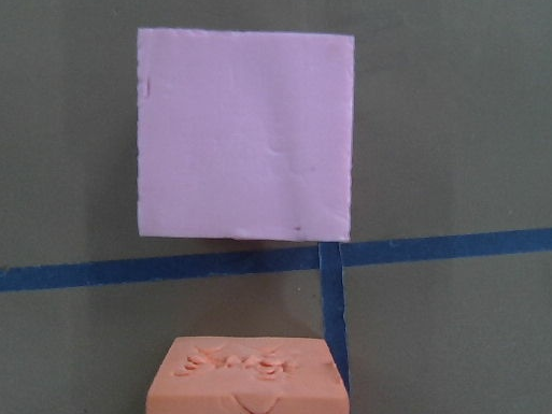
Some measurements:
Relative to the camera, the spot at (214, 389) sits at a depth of 0.156 metres.
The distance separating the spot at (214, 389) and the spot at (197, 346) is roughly 0.041 metres.
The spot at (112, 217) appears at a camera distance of 0.205 metres.
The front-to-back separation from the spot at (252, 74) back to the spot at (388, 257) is 0.065 metres.
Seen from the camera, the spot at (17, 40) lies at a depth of 0.200 metres.
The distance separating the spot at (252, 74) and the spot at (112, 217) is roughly 0.094 metres.
